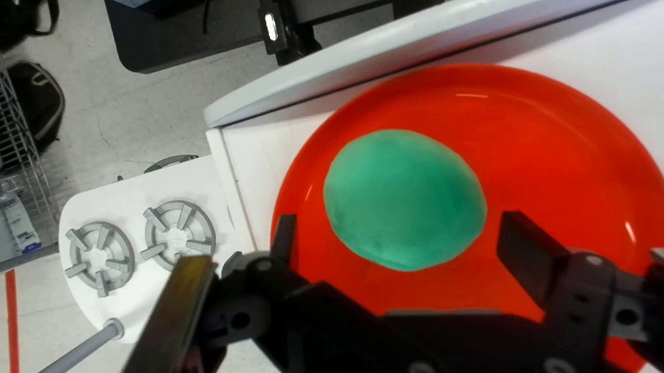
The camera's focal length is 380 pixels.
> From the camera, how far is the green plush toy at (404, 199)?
~14.5 centimeters.
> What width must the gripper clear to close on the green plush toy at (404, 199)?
~6.8 centimeters.
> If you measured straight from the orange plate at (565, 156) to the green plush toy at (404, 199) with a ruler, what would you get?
~8.9 centimeters.
